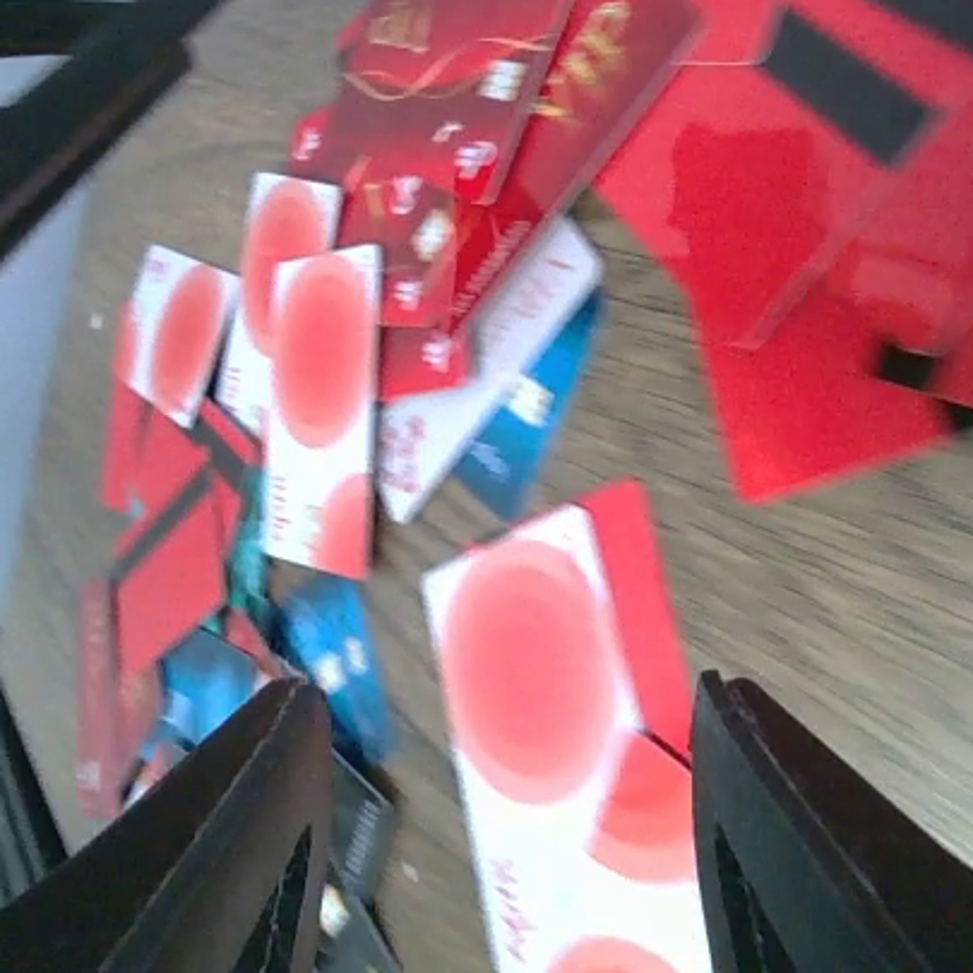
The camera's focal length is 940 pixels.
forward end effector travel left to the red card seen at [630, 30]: 4.9 inches
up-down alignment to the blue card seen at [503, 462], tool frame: down: 1.1 inches
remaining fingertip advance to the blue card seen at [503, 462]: 4.3 inches
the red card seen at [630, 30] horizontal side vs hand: right
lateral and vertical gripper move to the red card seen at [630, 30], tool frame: right: 0.9 inches / up: 2.3 inches
